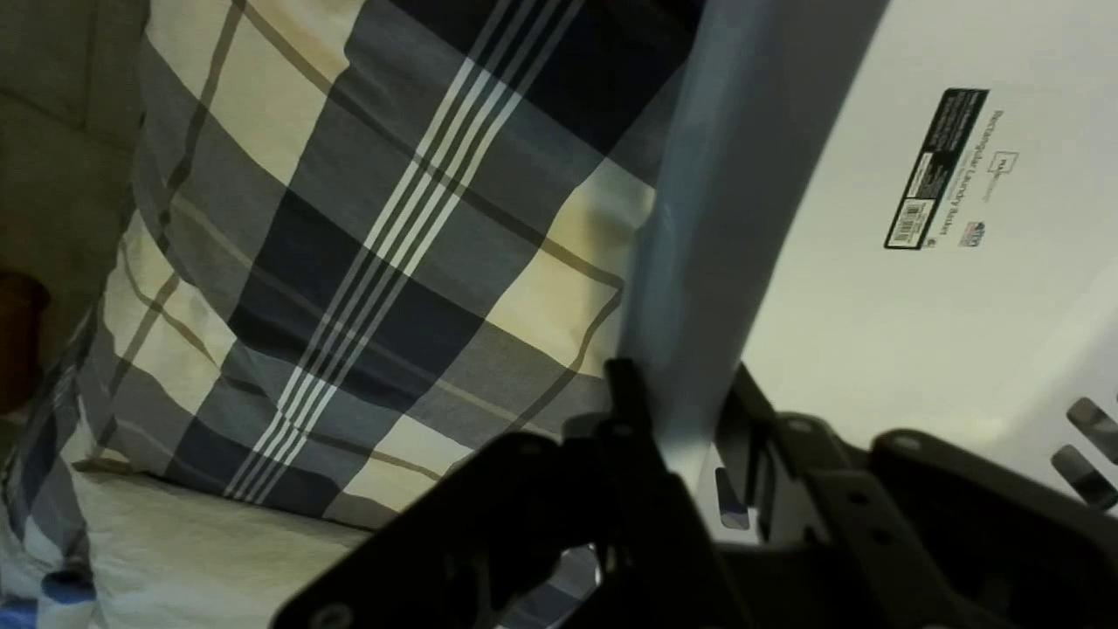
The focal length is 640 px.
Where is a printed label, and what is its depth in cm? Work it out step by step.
Pixel: (935, 169)
Edges: (898, 248), (968, 89)
Apparent span = sqrt((968 - 898)^2 + (248 - 89)^2) = 174 px
Real span ≈ 10.0 cm
Depth = focal length * real span / apparent span = 640 * 10.0 / 174 = 36.8 cm
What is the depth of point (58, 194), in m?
1.330
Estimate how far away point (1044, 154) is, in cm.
36.2
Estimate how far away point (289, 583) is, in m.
0.650
